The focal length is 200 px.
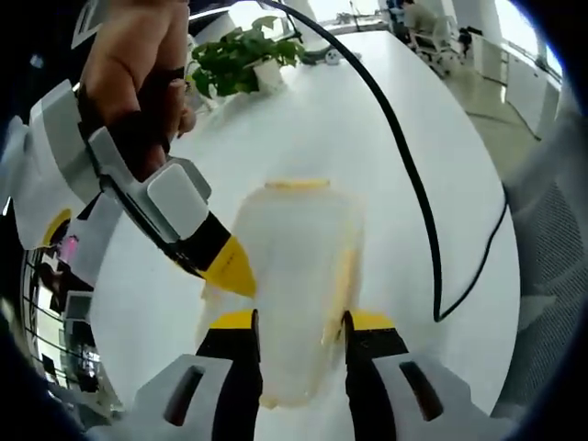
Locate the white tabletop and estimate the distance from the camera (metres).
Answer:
(441, 138), 0.221 metres

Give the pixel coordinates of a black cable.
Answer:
(413, 184)

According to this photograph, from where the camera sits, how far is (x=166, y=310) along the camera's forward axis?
0.803 ft

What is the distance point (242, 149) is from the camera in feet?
1.269

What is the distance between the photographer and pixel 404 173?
218 mm

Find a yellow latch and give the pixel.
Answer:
(297, 185)

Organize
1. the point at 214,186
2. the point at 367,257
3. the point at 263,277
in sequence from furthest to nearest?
the point at 214,186 → the point at 263,277 → the point at 367,257

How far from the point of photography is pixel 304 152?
0.997 feet

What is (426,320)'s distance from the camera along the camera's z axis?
0.133m

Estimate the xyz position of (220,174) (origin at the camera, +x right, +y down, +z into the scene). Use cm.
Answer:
(-15.8, -9.6, 36.7)

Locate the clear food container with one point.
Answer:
(294, 285)

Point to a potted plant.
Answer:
(243, 55)

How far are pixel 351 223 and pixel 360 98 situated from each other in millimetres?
301

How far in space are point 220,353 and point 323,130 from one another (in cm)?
34.4

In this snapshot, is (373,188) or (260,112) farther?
(260,112)

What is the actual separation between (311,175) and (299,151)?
66 mm

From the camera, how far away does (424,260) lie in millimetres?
161

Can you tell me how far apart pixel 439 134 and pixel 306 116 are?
263 mm

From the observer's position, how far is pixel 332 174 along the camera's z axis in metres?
0.259

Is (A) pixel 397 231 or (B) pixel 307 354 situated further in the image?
(A) pixel 397 231

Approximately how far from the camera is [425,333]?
12.7 centimetres

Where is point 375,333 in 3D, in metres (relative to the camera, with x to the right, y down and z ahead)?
(0.036, 0.052, 0.076)
